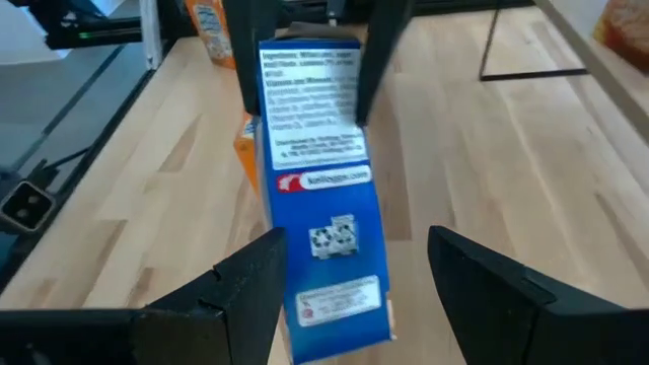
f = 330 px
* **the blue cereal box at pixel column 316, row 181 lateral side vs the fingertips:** left
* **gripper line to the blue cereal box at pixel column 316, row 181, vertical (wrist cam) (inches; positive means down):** -0.6
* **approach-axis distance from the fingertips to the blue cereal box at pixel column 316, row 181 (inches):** 0.5
